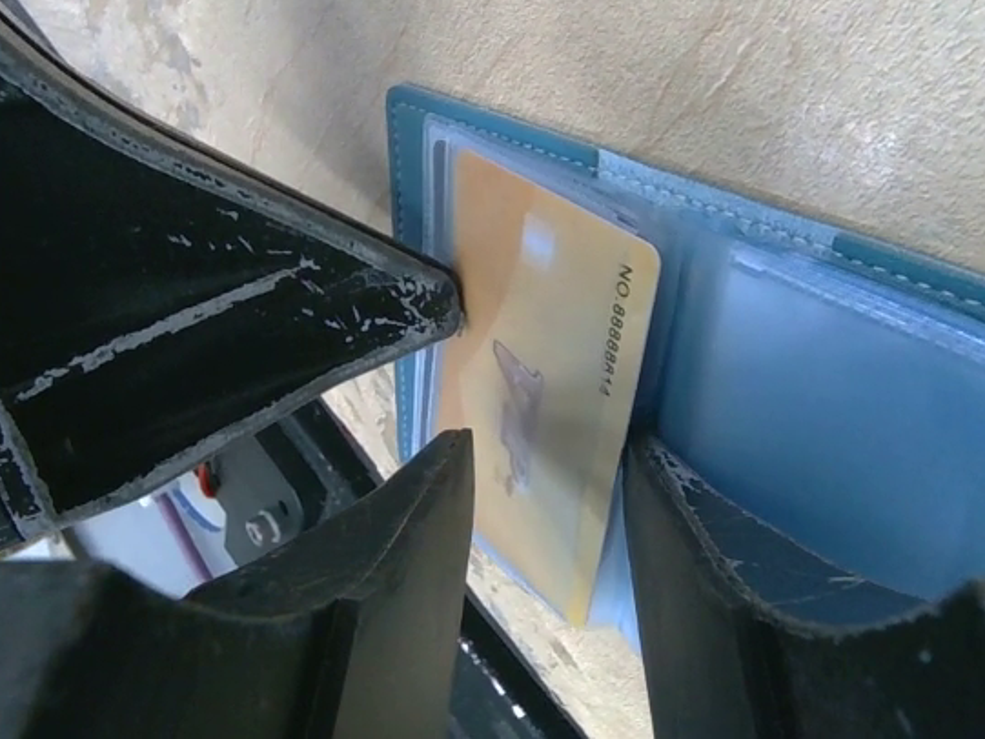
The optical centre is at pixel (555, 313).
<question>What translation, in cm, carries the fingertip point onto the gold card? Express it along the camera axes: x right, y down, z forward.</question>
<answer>(0.3, -3.3, -0.3)</answer>
